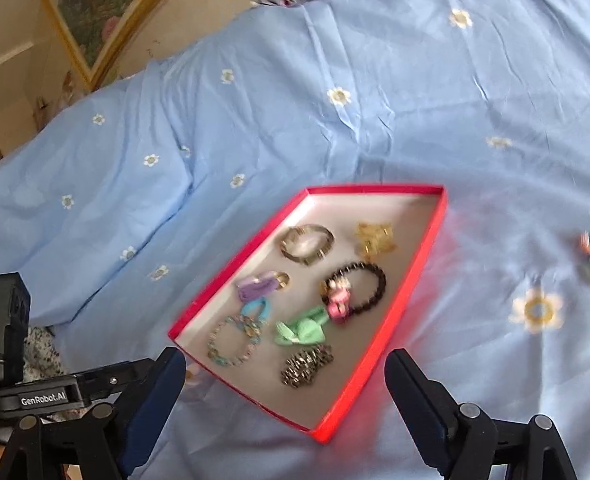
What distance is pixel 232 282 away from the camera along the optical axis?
34.9 centimetres

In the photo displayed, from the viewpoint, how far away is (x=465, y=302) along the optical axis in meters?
0.198

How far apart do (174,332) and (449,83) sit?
1.967 feet

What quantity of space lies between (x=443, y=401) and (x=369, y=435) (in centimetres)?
10.2

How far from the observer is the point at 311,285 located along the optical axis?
299 mm

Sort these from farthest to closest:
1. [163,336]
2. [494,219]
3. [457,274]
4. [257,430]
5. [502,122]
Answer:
[502,122] > [163,336] > [494,219] > [457,274] > [257,430]

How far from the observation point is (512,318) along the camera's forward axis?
0.541 ft

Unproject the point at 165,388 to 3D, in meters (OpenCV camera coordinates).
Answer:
(-0.043, 0.048, 0.080)

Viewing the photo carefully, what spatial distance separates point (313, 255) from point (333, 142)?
0.336 m

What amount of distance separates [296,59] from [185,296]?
1.779 feet

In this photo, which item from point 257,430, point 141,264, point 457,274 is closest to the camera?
point 257,430

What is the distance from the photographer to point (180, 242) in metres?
0.607

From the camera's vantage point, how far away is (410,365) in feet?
0.289

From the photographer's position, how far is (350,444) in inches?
5.65

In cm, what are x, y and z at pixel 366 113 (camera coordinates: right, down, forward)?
(14.3, -25.5, 53.2)

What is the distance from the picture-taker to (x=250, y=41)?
0.600 m

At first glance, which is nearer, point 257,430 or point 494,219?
point 257,430

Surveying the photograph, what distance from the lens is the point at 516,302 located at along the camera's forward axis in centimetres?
17.3

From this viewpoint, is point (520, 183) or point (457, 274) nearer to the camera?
point (457, 274)

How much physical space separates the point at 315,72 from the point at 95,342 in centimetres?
71.2

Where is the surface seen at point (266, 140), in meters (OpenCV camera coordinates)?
(-0.066, -0.241, 0.676)

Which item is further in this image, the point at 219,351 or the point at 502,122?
the point at 502,122

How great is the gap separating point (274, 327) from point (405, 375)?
19.6 centimetres
